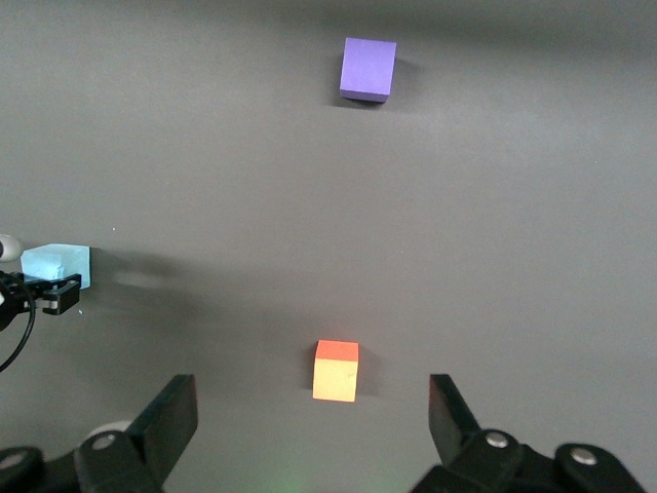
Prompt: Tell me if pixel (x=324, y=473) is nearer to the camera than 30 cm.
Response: nope

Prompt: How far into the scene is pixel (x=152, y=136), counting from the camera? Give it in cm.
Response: 56.5 cm

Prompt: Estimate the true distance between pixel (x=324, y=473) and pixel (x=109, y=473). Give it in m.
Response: 0.656 m

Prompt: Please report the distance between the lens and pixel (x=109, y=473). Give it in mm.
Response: 90 mm

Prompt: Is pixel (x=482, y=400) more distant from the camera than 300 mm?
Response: yep

